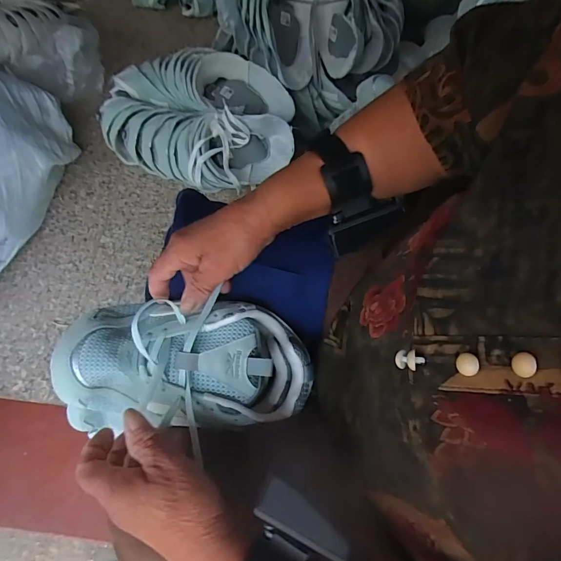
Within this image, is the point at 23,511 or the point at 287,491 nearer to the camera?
the point at 287,491

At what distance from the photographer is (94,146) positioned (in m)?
1.04

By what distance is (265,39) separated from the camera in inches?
34.75

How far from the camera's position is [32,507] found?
28.20 inches

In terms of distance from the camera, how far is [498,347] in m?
0.18

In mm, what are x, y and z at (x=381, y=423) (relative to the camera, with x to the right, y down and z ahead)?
(77, 110, 294)

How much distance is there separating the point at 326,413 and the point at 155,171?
2.630 ft

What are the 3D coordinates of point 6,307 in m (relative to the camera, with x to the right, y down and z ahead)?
(-0.618, 0.061, 0.867)

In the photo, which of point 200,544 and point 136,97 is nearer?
point 200,544

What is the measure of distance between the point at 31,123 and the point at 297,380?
92.0 cm

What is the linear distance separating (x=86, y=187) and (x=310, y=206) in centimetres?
86.5

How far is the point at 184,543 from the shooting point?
0.804 feet

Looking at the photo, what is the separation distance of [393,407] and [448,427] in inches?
3.84

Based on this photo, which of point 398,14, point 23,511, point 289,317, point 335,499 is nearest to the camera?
point 335,499

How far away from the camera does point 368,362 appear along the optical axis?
32.1 cm

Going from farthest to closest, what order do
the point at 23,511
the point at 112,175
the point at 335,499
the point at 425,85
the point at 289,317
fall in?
the point at 112,175
the point at 23,511
the point at 289,317
the point at 335,499
the point at 425,85

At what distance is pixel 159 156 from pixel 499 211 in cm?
86.6

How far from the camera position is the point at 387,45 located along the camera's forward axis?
85.8cm

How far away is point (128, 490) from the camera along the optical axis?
0.860 feet

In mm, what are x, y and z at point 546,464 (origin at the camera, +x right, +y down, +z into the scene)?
(106, 73, 153)

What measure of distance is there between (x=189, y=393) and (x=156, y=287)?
0.10 m

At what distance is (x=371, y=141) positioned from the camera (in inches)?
11.94

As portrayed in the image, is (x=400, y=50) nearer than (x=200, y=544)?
No
